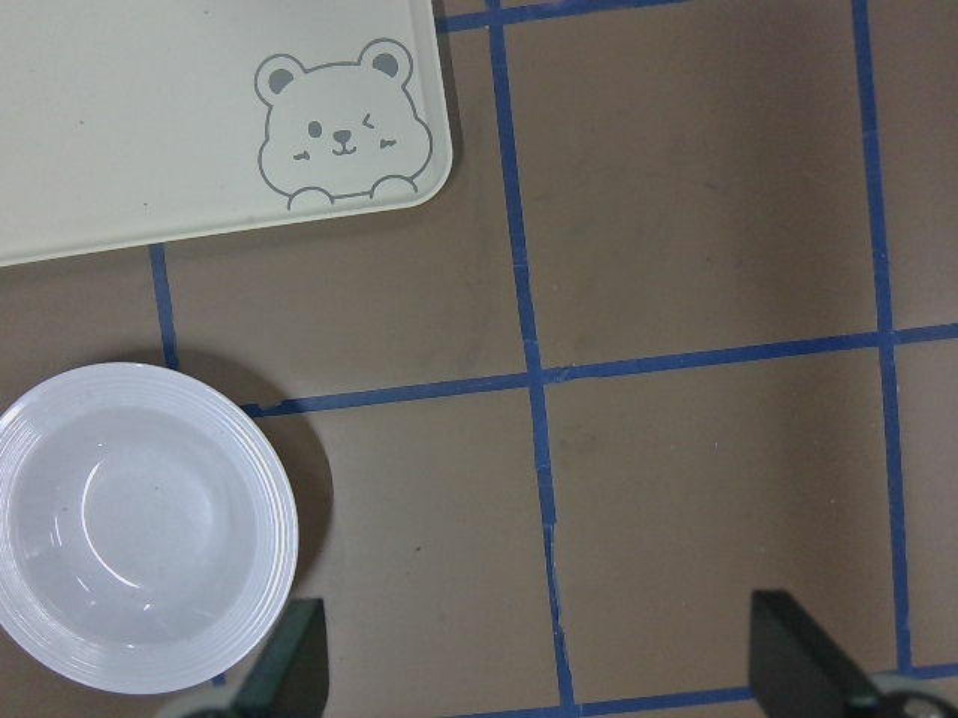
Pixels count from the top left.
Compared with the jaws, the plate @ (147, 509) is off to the left.
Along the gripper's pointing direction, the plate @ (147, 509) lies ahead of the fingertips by 31.6 centimetres.
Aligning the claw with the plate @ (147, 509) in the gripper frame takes 24.6 centimetres left and 8.3 centimetres down.
